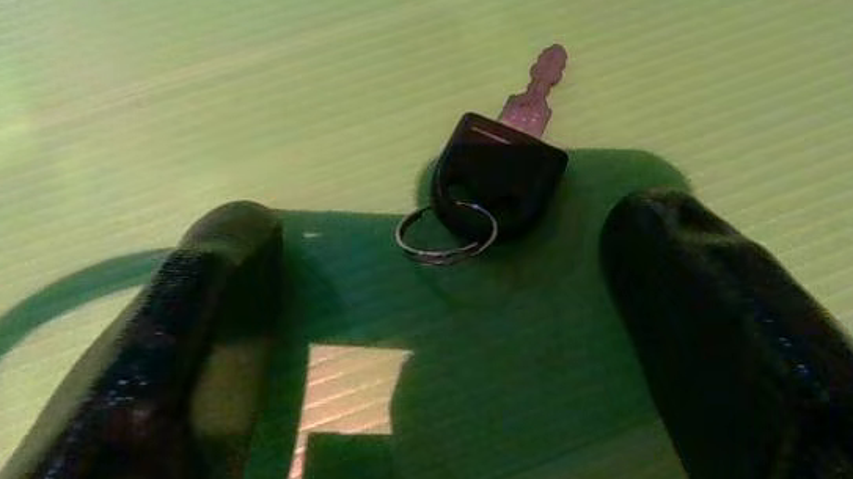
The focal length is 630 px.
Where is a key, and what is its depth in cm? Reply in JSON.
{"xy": [500, 160], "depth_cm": 10.7}
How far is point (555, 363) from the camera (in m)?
0.100
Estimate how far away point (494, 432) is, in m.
0.096
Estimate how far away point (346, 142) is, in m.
0.117
